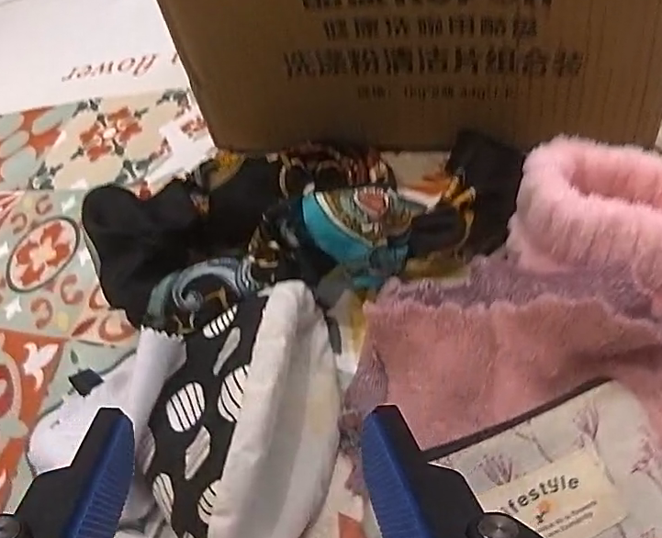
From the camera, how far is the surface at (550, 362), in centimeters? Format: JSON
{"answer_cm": 18.5}
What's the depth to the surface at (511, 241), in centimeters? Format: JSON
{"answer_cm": 22.0}
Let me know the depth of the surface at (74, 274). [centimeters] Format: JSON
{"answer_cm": 27.1}
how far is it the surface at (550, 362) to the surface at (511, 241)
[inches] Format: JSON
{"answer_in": 2.2}
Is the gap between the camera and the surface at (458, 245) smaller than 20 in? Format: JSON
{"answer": true}
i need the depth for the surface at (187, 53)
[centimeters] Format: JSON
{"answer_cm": 24.6}
